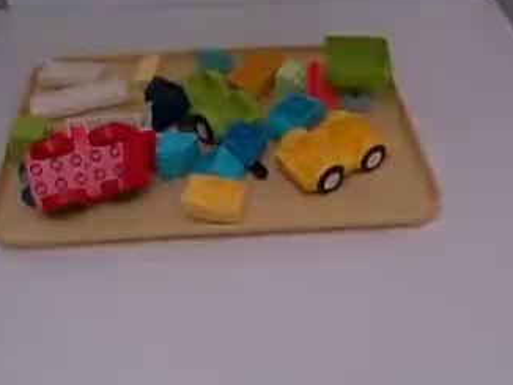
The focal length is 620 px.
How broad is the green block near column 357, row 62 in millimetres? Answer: I'd put it at 61 millimetres.
